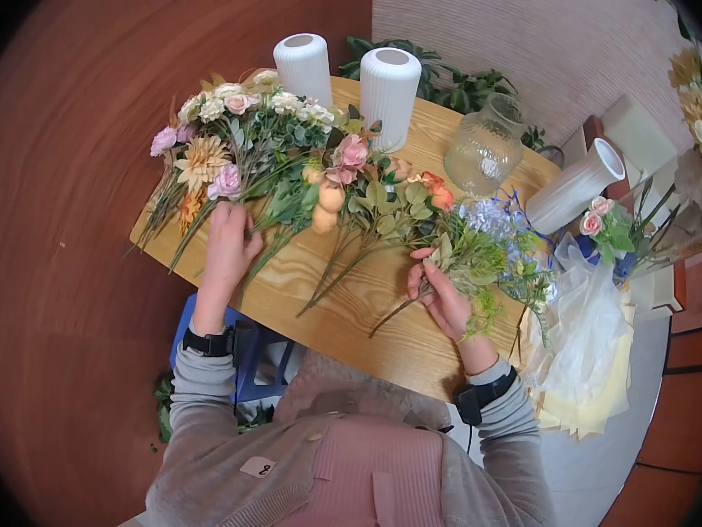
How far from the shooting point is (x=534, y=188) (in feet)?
1.63

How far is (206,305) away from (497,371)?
421 mm

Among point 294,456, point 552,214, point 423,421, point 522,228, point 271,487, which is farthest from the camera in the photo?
point 423,421

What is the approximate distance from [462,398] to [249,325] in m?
0.34

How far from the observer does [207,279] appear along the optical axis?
33.7cm

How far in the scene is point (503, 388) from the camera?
313 millimetres

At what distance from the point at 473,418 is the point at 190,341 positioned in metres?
0.43

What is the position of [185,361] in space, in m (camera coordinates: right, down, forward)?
(-0.235, 0.138, 0.308)

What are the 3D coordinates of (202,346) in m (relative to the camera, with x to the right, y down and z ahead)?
(-0.209, 0.115, 0.324)

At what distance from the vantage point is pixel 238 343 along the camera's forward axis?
1.228ft

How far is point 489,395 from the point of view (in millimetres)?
316

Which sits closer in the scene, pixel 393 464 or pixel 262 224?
pixel 393 464

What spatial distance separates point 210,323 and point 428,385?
1.115 feet

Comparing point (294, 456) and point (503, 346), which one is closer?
point (294, 456)

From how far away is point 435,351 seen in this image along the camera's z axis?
0.40 m

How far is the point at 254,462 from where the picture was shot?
7.64 inches

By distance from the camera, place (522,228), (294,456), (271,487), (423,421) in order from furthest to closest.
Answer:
(423,421) > (522,228) > (294,456) > (271,487)

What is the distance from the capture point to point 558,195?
35.6 cm

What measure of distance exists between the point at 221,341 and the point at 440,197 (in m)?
0.38

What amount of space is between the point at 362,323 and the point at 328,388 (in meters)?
0.20

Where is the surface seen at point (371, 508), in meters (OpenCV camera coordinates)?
(0.015, 0.203, 0.153)

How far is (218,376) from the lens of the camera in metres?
0.33

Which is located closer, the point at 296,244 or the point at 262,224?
the point at 262,224
